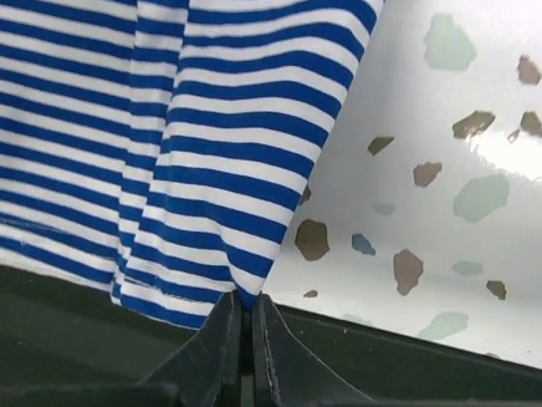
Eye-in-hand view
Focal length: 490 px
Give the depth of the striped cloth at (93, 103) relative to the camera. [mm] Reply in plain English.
Roughly 186 millimeters from the viewpoint.
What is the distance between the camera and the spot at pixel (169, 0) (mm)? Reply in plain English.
Roughly 173 millimeters.
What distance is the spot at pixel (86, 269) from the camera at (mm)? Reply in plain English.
It's about 187 millimeters away.
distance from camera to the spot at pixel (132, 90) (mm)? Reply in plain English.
Approximately 183 millimeters.
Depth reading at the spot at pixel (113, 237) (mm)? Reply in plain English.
It's roughly 185 millimeters from the lens.
